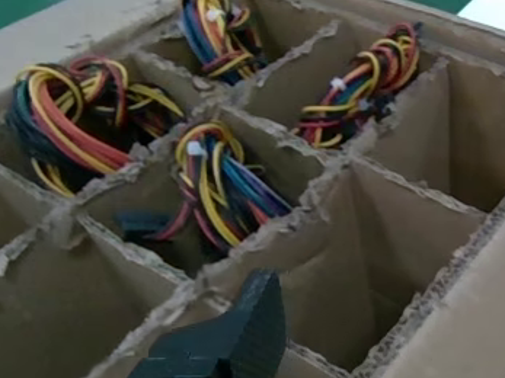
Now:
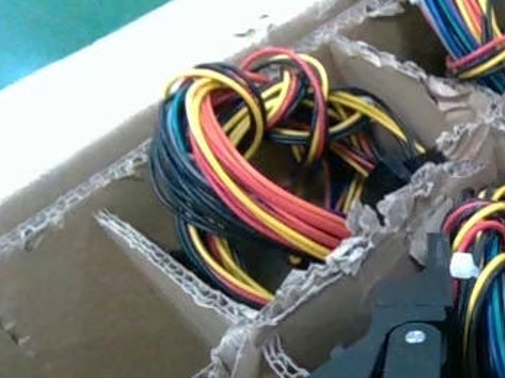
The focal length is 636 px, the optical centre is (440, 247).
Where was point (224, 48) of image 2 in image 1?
[57, 55]
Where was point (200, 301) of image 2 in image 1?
[37, 197]
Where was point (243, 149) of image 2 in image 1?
[70, 116]
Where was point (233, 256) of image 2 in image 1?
[60, 177]
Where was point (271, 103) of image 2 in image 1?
[87, 89]
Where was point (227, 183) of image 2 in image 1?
[58, 134]
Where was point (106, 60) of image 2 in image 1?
out of view
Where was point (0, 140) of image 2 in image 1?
out of view
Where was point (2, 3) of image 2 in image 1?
out of view
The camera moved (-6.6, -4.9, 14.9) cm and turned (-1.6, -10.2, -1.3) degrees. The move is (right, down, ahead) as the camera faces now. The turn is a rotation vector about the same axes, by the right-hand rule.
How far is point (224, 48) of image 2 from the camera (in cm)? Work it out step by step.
Same point in image 1: (57, 55)
Lens distortion: too large to triangulate
Depth by eye ~ 22.3 cm
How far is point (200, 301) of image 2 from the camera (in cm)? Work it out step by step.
Same point in image 1: (37, 197)
Lens distortion: too large to triangulate
Depth by eye ~ 16.6 cm
